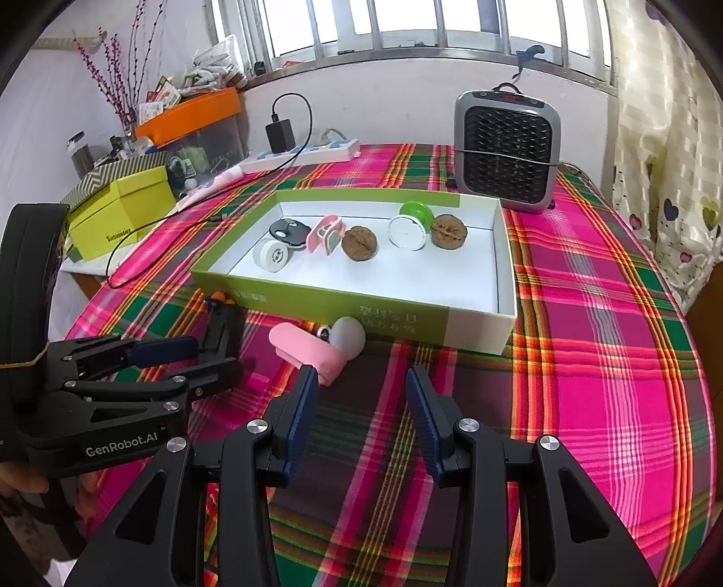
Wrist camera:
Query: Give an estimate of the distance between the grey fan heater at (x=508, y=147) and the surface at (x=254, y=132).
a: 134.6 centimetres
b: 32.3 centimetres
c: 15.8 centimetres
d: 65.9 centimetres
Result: d
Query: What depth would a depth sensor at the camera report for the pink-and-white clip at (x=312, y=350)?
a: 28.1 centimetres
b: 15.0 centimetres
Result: b
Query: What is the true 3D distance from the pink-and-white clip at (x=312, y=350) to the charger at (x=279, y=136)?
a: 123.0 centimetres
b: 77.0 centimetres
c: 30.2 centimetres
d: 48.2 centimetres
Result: d
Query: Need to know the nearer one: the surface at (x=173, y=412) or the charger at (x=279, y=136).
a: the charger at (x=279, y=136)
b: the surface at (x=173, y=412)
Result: b
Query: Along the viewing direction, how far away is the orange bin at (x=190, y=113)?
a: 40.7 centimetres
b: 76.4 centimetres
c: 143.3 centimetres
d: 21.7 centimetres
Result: a
